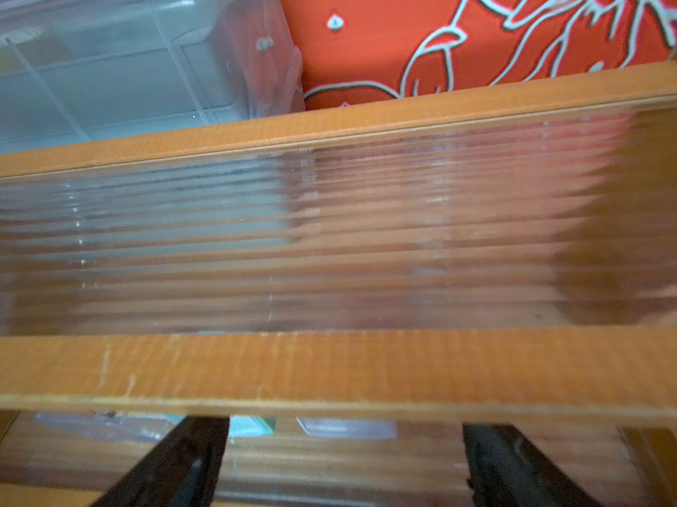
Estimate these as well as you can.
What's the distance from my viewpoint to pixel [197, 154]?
Its depth is about 0.165 m.
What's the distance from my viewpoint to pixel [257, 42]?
Its depth is about 0.249 m.
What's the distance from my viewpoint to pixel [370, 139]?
Its depth is about 0.149 m.
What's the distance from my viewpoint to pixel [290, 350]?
Its depth is about 0.083 m.
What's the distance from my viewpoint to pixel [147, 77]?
Its depth is about 0.208 m.
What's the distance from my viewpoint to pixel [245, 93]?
Its depth is about 0.226 m.
